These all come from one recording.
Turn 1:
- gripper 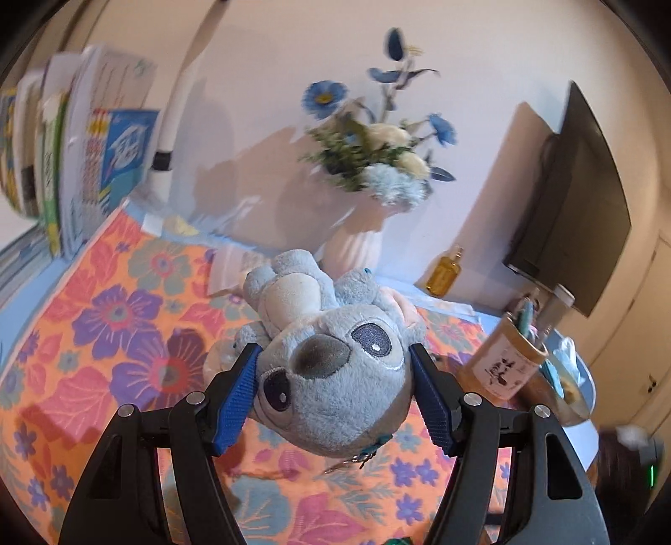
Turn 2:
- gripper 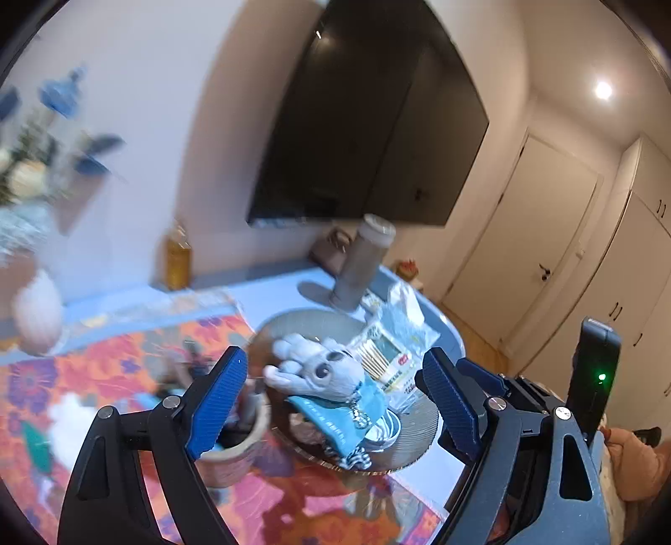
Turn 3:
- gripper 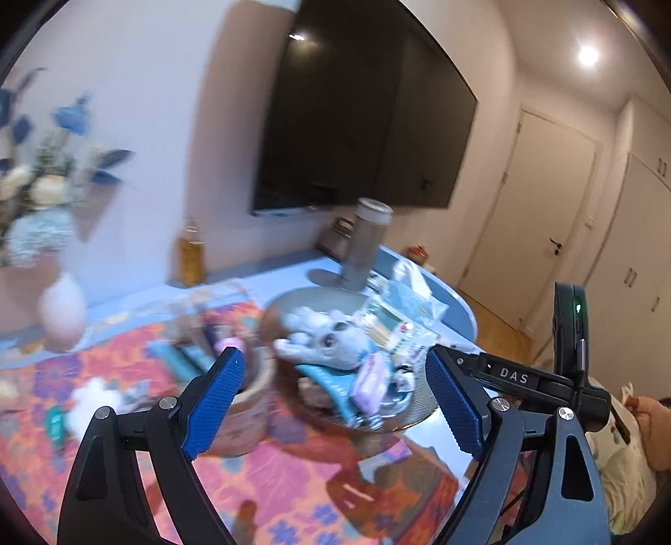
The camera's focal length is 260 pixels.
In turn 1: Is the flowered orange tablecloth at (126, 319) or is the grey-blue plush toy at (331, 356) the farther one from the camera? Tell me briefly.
It's the flowered orange tablecloth.
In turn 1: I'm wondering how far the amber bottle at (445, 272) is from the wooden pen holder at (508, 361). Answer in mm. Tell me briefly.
Roughly 330 millimeters in a straight line.
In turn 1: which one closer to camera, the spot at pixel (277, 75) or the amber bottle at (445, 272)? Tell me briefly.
Going with the spot at pixel (277, 75).
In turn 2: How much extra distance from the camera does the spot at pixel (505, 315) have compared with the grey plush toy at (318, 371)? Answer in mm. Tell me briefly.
Roughly 1930 millimeters.
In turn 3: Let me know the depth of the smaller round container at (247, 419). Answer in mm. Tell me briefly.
I'd estimate 191 millimeters.
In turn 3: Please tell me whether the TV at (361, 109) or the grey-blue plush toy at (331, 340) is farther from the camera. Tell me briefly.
The TV lies farther out.
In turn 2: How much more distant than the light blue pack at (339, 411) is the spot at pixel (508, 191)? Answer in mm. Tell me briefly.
That's about 1703 millimeters.
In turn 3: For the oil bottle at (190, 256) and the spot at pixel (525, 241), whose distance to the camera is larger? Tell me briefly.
The spot at pixel (525, 241).
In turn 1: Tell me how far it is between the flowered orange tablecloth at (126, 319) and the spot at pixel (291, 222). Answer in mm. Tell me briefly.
Just about 337 millimeters.
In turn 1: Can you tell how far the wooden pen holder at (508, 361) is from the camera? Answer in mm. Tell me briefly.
Roughly 258 millimeters.
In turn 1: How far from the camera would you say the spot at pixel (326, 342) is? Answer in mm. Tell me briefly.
Approximately 97 millimeters.
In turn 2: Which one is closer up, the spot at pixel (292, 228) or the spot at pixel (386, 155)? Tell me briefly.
The spot at pixel (386, 155), it seems.
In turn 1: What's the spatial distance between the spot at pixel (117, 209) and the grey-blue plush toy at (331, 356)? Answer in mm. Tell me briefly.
Somewhere around 379 millimeters.
